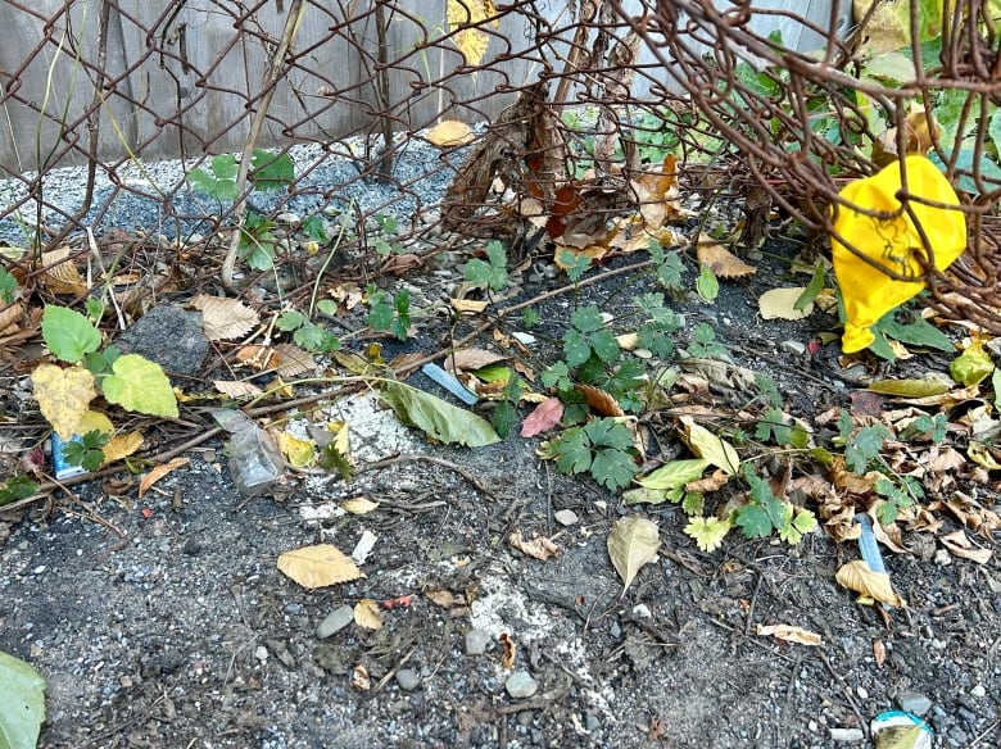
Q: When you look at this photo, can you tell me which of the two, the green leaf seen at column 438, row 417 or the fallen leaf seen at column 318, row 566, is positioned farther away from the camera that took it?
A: I'd go with the green leaf.
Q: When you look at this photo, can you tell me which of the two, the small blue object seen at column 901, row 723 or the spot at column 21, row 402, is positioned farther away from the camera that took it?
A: I'd go with the spot at column 21, row 402.
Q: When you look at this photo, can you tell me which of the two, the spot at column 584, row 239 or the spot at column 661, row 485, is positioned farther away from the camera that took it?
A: I'd go with the spot at column 584, row 239.
